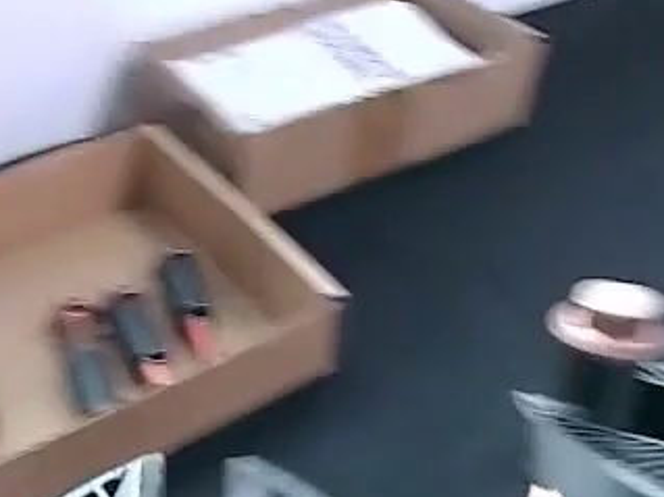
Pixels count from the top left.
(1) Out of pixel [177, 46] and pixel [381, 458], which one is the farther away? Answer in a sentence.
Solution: That's pixel [177, 46].
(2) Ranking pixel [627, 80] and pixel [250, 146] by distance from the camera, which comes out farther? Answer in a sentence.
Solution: It's pixel [627, 80].
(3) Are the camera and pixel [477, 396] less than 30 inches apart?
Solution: Yes.
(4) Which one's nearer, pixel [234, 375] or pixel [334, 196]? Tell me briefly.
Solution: Closer: pixel [234, 375]
